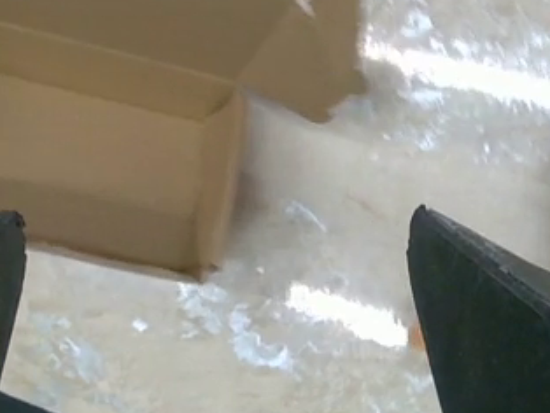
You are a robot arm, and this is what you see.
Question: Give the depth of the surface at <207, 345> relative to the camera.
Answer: 40.3 centimetres

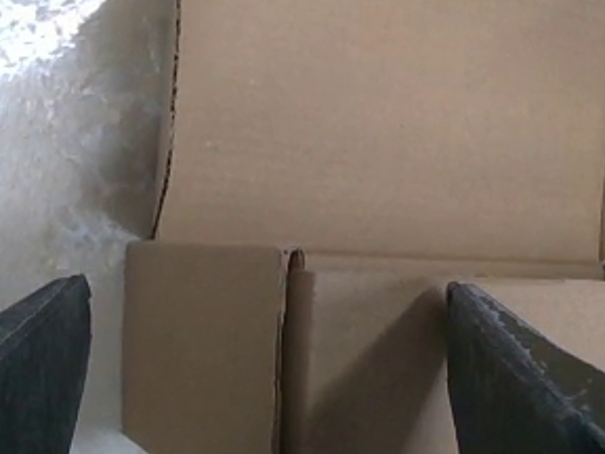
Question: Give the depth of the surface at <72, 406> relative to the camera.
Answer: 14.1 centimetres

